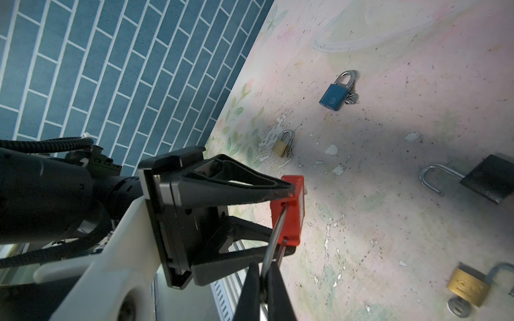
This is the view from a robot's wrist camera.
Prompt: According to the camera on the gripper, do we move up or down to point at the keyed brass padlock at column 467, row 286?
Response: down

Prompt: How far forward along the tool axis does the small brass padlock at column 283, row 145 sit relative to the gripper's fingertips? A rough figure will do. Don't use digits.
Response: twenty-eight centimetres

Prompt: Is the gap between the fingertips and the blue padlock at column 333, row 96 smaller than 10 centimetres?
Response: no

Prompt: How far away along the pointing direction is the keyed brass padlock at column 467, row 286 from the gripper fingertips? A rough figure will do. Don't use digits.
Response: three centimetres

